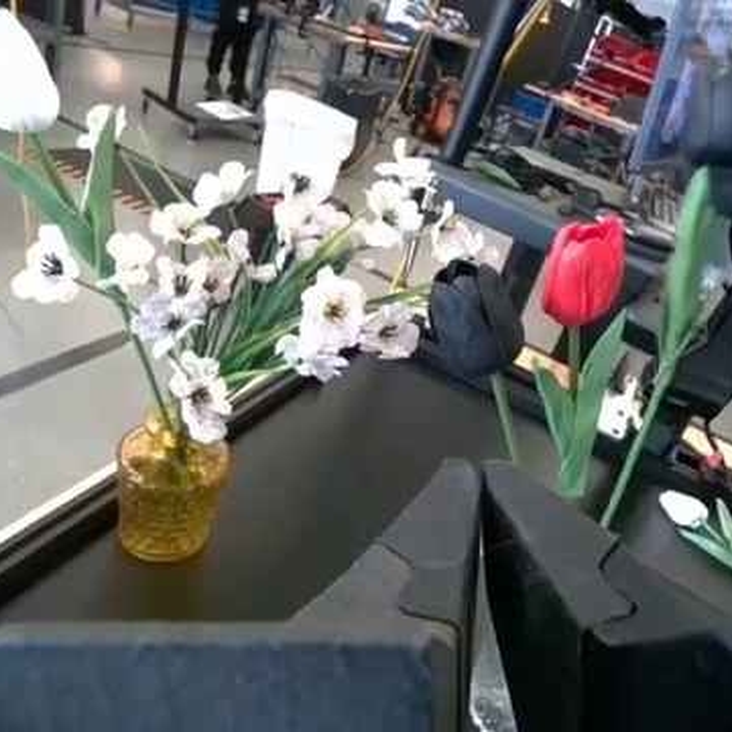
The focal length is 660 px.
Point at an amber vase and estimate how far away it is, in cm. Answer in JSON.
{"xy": [173, 468], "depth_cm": 42.5}
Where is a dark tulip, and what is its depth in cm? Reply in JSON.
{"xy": [476, 324], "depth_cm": 26.2}
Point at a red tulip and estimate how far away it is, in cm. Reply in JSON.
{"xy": [584, 267], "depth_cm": 26.5}
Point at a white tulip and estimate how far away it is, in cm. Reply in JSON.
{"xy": [15, 84], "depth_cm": 28.8}
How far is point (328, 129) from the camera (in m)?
3.141
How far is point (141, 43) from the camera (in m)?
5.461
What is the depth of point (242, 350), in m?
0.351
